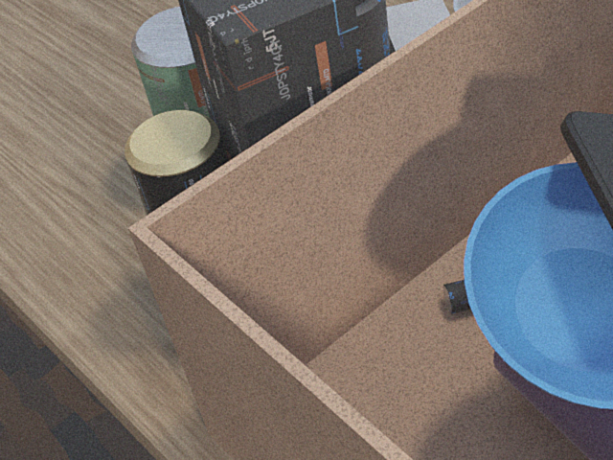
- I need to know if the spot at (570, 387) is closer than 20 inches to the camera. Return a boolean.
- true
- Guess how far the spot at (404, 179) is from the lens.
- 20.8 inches
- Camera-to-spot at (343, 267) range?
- 20.9 inches
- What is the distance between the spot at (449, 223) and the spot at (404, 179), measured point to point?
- 2.8 inches
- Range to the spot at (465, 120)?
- 21.2 inches
